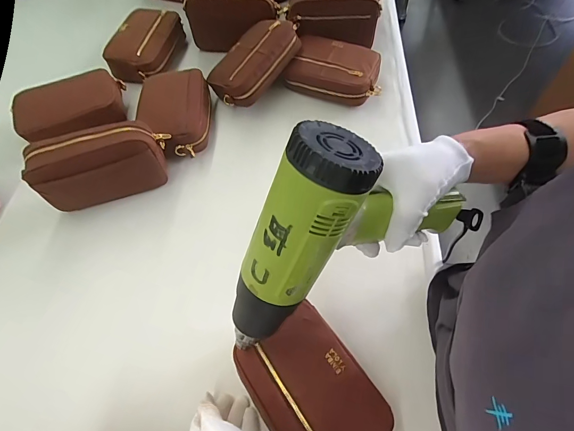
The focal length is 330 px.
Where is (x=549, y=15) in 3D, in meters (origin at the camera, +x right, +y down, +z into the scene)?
(1.488, -1.136, 1.890)

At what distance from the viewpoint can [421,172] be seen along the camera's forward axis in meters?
0.285

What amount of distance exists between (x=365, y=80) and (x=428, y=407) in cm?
55.7

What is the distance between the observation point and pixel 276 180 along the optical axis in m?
0.250

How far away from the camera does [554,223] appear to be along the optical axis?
22.1 centimetres

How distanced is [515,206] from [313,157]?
0.224m

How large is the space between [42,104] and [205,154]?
1.006 ft

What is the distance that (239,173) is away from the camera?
2.037 feet

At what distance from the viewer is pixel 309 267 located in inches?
10.64

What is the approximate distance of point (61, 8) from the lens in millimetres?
980

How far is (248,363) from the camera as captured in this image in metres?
0.408

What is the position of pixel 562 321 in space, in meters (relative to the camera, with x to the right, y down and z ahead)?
(0.149, 0.057, 0.178)

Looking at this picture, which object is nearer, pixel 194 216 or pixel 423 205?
pixel 423 205

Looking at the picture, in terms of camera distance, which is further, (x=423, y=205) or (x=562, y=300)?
(x=423, y=205)

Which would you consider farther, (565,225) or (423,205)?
(423,205)

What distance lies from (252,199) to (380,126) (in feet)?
0.961

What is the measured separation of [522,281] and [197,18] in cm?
75.3

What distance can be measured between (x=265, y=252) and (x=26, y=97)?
2.084 ft

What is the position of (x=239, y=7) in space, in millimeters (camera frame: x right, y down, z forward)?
(-94, -412, 671)

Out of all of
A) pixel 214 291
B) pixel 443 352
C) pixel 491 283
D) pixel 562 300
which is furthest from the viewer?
pixel 214 291

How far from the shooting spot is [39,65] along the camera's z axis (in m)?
1.031

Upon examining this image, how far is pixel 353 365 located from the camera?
406 millimetres

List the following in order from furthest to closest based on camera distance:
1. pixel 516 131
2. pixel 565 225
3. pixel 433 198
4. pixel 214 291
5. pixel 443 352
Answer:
pixel 214 291
pixel 443 352
pixel 516 131
pixel 433 198
pixel 565 225
